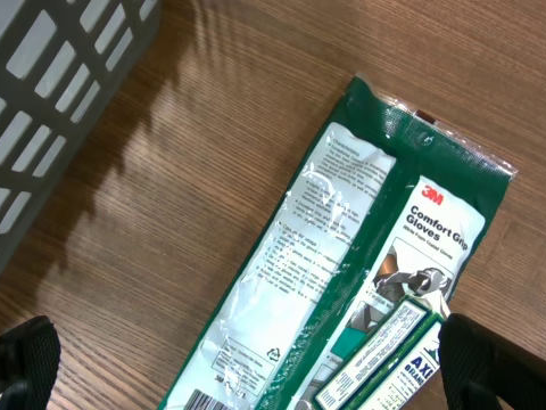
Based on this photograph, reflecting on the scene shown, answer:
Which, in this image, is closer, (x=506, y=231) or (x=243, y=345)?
(x=243, y=345)

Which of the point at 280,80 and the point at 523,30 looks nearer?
the point at 280,80

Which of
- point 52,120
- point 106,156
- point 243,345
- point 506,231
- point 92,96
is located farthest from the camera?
point 506,231

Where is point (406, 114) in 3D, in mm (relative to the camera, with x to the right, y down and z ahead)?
(96, -65, 273)

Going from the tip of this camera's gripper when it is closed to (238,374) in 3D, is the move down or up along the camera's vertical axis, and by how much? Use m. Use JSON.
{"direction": "down", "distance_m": 0.071}

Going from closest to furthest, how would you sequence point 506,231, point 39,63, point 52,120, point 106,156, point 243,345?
1. point 39,63
2. point 52,120
3. point 243,345
4. point 106,156
5. point 506,231

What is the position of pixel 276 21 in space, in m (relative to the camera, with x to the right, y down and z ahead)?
(0.003, -0.136, 0.273)

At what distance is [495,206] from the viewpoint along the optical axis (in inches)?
10.65

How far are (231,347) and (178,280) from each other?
0.187 ft

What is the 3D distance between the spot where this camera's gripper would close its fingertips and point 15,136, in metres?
0.138

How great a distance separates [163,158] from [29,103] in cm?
10.8

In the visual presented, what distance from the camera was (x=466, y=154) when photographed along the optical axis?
0.899 ft

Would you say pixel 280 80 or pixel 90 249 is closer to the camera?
pixel 90 249

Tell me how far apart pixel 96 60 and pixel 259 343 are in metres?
0.188

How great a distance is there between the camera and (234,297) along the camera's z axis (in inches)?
9.22

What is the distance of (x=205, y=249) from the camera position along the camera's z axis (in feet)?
0.825

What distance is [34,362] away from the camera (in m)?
0.079

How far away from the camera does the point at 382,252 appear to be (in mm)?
244

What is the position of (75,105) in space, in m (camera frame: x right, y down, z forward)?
(-0.106, -0.053, 0.191)

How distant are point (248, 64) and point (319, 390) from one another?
22.5cm

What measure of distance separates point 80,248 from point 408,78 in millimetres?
265

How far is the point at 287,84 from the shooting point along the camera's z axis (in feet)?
0.883

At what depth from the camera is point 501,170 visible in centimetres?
27.6

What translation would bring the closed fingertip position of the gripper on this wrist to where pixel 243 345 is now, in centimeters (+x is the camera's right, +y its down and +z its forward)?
(-1.2, 5.4, 13.5)

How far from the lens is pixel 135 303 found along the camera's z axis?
244 mm

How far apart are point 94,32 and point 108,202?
115 mm

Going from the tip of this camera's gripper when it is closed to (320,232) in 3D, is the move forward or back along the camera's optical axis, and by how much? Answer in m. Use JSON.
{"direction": "forward", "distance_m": 0.148}
